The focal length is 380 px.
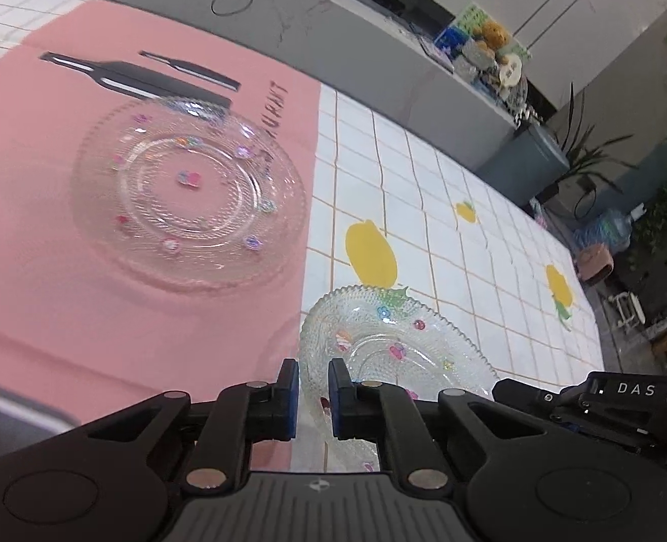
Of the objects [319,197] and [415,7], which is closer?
[319,197]

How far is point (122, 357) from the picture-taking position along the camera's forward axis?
0.488 ft

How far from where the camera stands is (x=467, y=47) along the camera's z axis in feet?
4.040

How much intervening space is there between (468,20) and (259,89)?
4.460 ft

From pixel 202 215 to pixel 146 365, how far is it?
9.6 centimetres

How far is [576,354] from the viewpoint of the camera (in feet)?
1.364

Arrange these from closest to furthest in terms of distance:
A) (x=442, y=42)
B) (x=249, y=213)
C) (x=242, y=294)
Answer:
1. (x=242, y=294)
2. (x=249, y=213)
3. (x=442, y=42)

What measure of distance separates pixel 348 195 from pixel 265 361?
6.33 inches

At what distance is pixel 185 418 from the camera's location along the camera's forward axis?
0.084 meters

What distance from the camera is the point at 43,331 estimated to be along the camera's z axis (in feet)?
0.430

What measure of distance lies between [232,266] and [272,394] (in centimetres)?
11.7

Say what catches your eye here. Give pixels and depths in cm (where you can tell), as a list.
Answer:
- pink mat (3, 224): 13.8 cm
- small plate (393, 341): 19.8 cm
- large glass plate (189, 195)

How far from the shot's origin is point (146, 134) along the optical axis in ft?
0.712

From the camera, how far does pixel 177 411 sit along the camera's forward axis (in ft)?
0.269

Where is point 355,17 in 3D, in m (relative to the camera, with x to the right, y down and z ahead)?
(0.081, -0.839, 1.047)

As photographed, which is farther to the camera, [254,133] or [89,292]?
[254,133]

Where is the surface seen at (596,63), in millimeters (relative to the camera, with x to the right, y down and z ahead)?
(1240, -969, 1238)

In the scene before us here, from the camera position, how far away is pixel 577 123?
147.0cm
